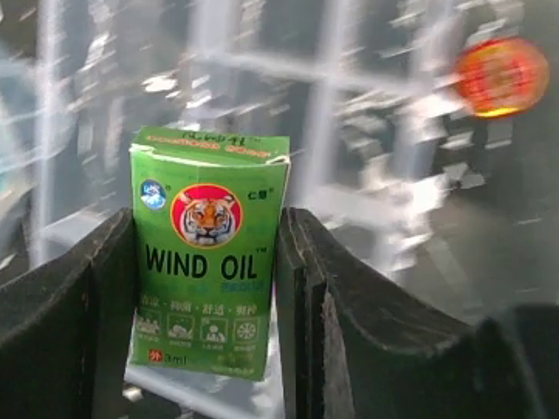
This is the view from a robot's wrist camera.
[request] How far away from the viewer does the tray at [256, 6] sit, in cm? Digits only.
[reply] 23
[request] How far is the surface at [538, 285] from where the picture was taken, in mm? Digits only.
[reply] 222
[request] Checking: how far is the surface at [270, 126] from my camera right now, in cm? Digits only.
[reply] 24
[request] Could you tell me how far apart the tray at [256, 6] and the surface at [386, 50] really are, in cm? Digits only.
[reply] 5
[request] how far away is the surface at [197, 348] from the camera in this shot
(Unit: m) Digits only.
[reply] 0.14
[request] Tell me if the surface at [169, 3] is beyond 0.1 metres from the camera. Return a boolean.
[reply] true
